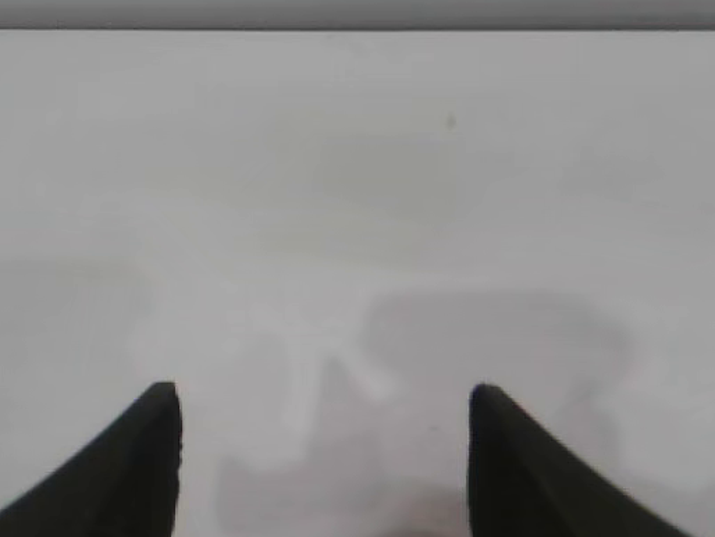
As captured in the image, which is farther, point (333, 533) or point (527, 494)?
point (333, 533)

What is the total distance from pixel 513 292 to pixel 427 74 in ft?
0.348

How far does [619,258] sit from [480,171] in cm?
6.3

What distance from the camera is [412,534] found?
0.866ft

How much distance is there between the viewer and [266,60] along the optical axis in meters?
0.336

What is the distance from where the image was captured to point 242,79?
0.333 m

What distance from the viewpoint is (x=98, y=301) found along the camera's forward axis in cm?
31.2

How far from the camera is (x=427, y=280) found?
0.938 ft

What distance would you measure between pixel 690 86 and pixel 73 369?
280 millimetres

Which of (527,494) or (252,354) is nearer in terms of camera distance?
(527,494)

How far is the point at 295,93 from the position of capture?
1.061ft

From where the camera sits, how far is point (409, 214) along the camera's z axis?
0.967 feet

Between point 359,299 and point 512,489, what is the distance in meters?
0.191

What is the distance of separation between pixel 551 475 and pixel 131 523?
55 millimetres

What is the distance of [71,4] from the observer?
0.375 m

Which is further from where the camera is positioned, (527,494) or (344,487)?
(344,487)

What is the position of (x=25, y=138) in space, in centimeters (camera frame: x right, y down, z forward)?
(-16.3, -6.4, 34.5)

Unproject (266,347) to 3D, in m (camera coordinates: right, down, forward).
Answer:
(-0.037, 0.032, 0.292)

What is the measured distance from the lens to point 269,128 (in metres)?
0.320

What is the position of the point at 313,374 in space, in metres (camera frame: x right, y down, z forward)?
(-0.018, 0.042, 0.285)

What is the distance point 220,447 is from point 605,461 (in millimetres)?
144
